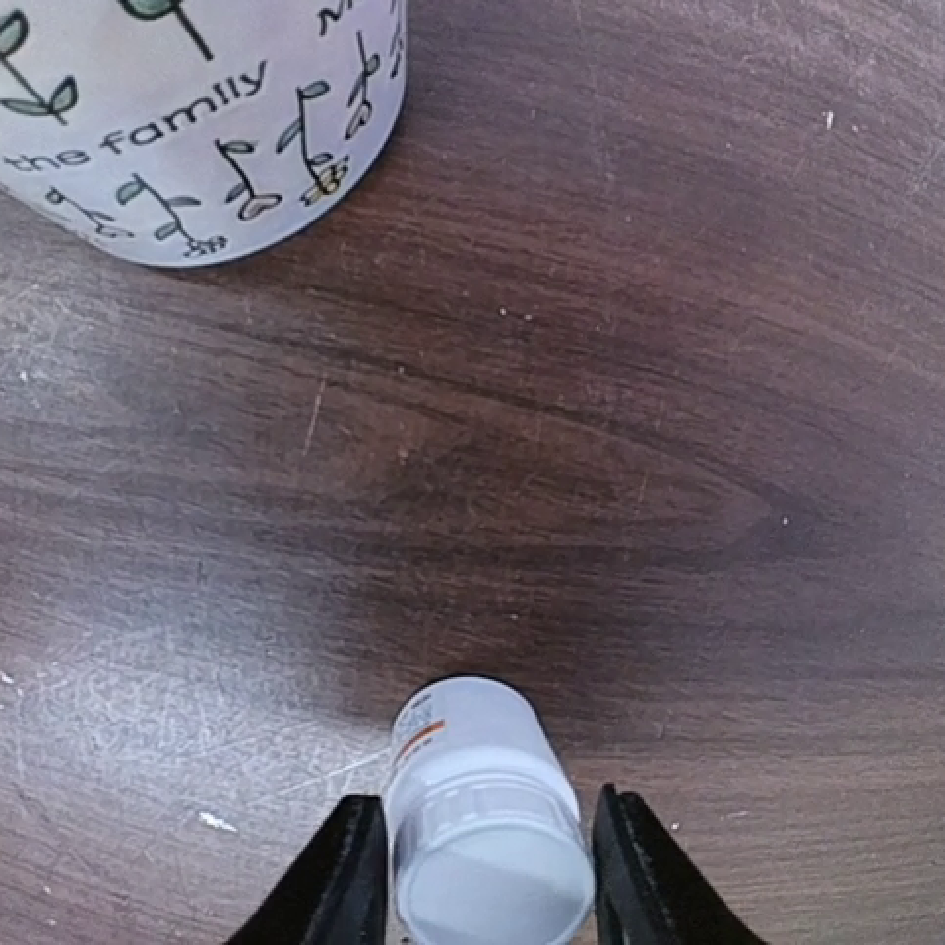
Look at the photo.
Measured against the bottle at (491, 855) and the patterned mug, the gripper tips sit closer to the bottle.
